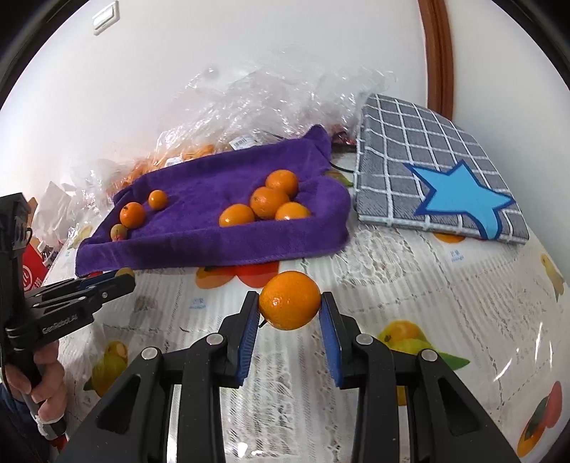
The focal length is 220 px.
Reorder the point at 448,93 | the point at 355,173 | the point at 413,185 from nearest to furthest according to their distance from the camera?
1. the point at 413,185
2. the point at 355,173
3. the point at 448,93

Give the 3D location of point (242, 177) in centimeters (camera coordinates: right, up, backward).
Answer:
(-7.3, 9.9, -32.5)

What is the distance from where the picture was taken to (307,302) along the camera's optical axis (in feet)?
0.364

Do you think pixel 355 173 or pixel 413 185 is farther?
pixel 355 173

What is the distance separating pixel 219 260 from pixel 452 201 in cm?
25.6

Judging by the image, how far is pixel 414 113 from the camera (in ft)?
0.997

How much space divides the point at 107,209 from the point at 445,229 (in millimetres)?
577

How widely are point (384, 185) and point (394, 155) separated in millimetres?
83

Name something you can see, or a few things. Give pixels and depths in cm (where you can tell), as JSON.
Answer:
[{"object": "blue star", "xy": [438, 178], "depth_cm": 22.8}, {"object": "red box", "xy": [32, 266]}, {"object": "orange", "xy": [289, 300], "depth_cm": 11.0}, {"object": "fruit-print tablecloth", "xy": [445, 292], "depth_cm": 14.7}]

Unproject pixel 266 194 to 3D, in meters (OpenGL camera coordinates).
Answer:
(-0.023, 0.048, -0.218)

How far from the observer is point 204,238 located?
0.619 ft

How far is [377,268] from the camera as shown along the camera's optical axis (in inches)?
7.00

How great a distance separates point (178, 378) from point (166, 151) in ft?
1.587

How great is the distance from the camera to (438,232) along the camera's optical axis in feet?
0.629

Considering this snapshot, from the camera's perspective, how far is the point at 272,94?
34.8 cm

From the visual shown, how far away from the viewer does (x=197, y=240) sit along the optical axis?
0.190 m

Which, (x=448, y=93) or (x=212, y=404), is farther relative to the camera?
(x=448, y=93)

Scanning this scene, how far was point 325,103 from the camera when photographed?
30.1 cm
